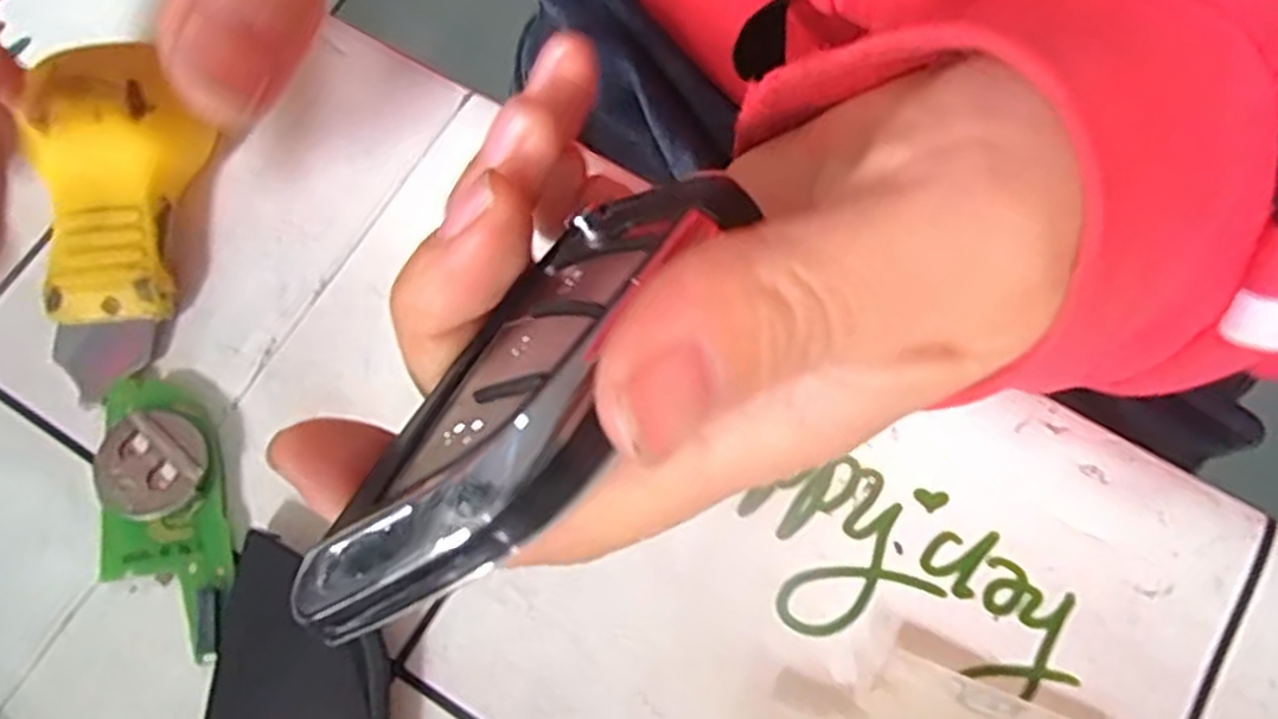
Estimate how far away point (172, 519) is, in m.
0.151
